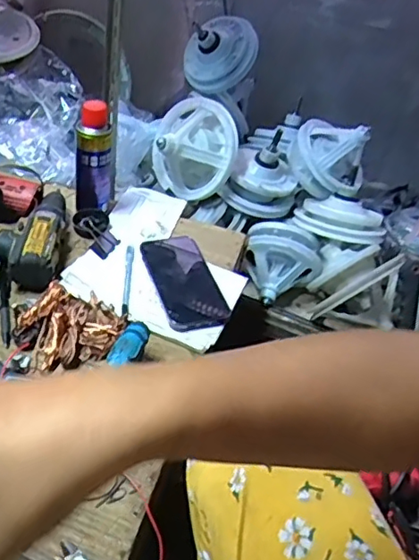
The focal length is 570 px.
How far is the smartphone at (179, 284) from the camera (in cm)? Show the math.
Edges: (166, 239), (205, 328)
True span across the line of sight ≈ 12.7 cm
Span in pixels = sqrt((205 - 166)^2 + (328 - 239)^2) = 97 px
Depth = focal length * true span / span in pixels = 570 * 12.7 / 97 = 74.6 cm
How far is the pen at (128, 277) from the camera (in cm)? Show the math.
Edges: (130, 245), (125, 318)
True span across the line of sight ≈ 9.6 cm
Span in pixels = sqrt((130 - 125)^2 + (318 - 245)^2) = 73 px
Depth = focal length * true span / span in pixels = 570 * 9.6 / 73 = 75.0 cm
